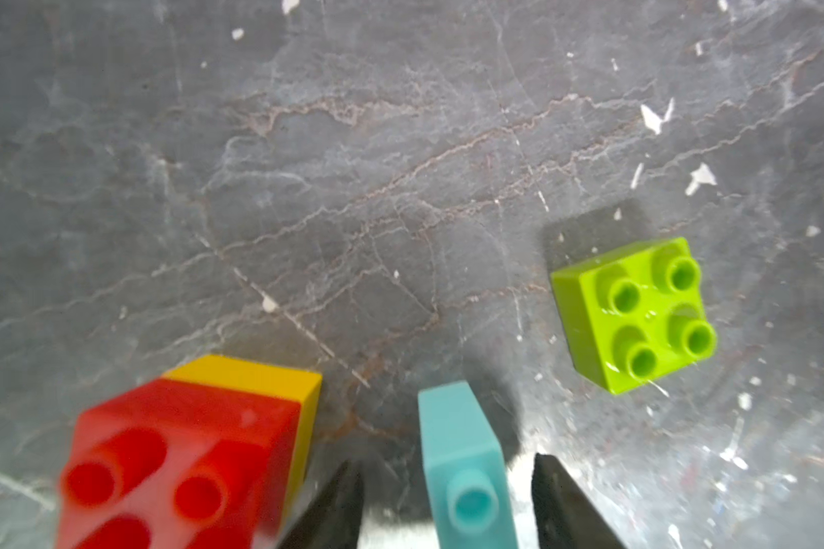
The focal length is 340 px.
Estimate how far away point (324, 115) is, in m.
0.094
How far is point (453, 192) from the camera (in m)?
0.100
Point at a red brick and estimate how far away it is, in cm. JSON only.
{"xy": [172, 488], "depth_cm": 5.5}
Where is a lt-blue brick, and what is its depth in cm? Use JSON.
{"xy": [458, 418], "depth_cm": 8.1}
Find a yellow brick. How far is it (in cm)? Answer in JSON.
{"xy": [257, 374], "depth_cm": 8.8}
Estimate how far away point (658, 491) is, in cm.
11.4
